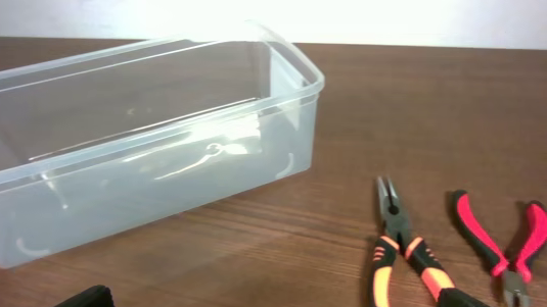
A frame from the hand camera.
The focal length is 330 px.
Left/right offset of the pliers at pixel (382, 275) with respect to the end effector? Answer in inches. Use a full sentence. For the fingers to line up with the pliers at pixel (382, 275), the hand should shift 3.0 in right.
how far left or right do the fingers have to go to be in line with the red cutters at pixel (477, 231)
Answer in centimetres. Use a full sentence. The side-to-side move that centers the gripper on the red cutters at pixel (477, 231) is 16.0 cm right.
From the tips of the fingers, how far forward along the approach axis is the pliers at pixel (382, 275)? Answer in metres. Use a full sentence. To be level with the pliers at pixel (382, 275), the gripper must still advance 0.115 m.
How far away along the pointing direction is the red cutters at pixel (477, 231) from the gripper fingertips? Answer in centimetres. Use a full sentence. The gripper's remaining advance to be level with the red cutters at pixel (477, 231) is 15.0 cm.
